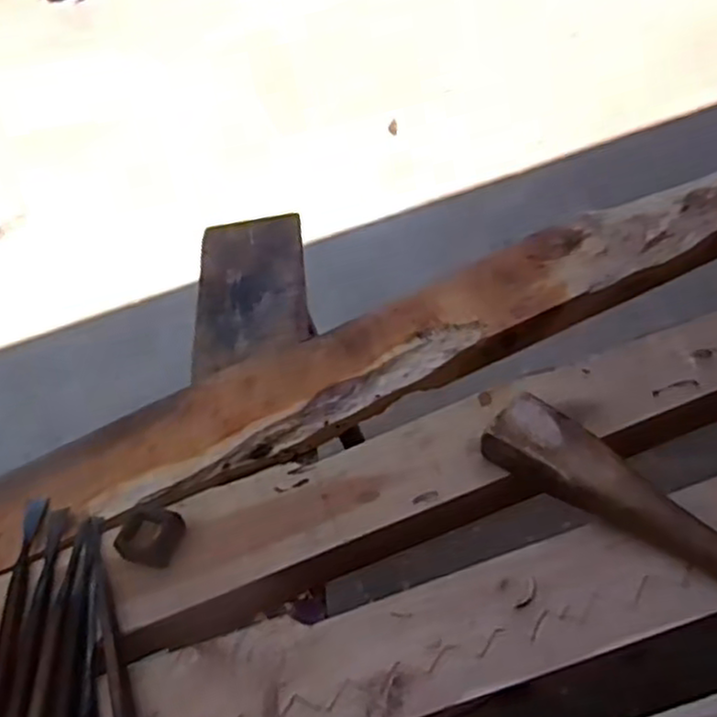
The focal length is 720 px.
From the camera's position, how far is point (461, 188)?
2110mm

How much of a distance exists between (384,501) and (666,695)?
27.62 inches

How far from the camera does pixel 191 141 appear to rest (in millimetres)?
2565

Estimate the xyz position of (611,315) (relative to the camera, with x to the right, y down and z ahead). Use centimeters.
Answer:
(65.0, -10.6, 188.8)

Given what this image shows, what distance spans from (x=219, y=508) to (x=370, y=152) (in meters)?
1.768

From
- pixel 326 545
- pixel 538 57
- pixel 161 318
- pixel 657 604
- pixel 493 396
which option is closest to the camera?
pixel 657 604

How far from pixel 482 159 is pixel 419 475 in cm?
166.3

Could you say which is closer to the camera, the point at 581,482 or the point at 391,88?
the point at 581,482

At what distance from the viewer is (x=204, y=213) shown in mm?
2328

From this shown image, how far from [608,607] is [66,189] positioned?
2290 mm

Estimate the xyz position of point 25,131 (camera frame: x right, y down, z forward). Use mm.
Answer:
(-1191, -804, 2625)

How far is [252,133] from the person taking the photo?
256.6cm

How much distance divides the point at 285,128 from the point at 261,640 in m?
2.199

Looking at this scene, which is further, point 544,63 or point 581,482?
point 544,63

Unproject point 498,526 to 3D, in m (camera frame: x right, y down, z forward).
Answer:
(0.270, 0.327, 1.385)

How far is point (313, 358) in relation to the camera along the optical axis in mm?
824

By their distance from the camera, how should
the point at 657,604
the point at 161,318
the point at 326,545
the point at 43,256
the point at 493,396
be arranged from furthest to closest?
the point at 43,256 > the point at 161,318 > the point at 493,396 > the point at 326,545 > the point at 657,604

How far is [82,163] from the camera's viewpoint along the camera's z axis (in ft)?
8.132

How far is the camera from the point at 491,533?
1.377 m

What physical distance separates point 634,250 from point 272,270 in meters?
0.474

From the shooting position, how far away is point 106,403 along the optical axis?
1745 millimetres

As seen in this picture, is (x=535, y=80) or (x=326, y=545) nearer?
(x=326, y=545)

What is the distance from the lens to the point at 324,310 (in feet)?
5.366
